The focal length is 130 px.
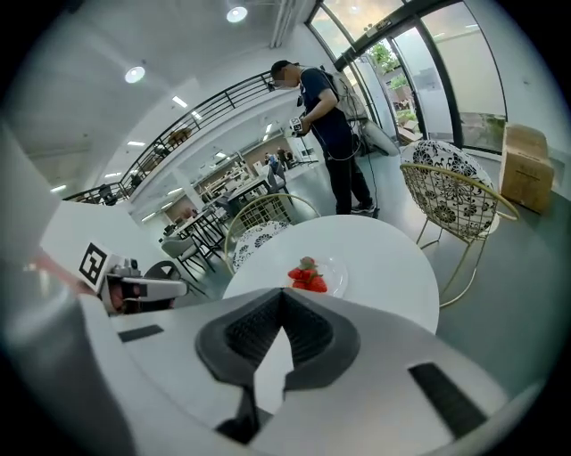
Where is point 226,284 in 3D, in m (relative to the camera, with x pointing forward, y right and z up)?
(1.557, -0.730, -0.735)

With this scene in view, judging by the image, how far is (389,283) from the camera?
0.633ft

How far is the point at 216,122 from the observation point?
9.469ft

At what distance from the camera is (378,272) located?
0.221 metres

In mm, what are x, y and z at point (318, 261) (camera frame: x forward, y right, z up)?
(325, 84, -87)

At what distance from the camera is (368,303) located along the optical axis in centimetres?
19.1

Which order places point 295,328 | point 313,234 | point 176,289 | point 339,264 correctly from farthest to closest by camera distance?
point 313,234
point 339,264
point 176,289
point 295,328

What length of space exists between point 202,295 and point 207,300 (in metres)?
0.188

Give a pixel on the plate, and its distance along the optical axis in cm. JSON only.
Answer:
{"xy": [335, 277], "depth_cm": 26.4}

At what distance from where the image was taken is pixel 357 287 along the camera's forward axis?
22.4cm

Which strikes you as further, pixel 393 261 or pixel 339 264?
pixel 339 264

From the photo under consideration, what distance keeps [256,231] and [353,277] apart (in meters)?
0.627

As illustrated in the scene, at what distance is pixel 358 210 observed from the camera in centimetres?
144.2

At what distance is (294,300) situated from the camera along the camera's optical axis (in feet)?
0.285

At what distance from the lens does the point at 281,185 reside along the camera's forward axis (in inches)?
86.17

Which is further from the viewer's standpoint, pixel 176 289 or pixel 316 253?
pixel 316 253

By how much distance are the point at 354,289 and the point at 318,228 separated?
23.4cm

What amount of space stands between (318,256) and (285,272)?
9.6cm
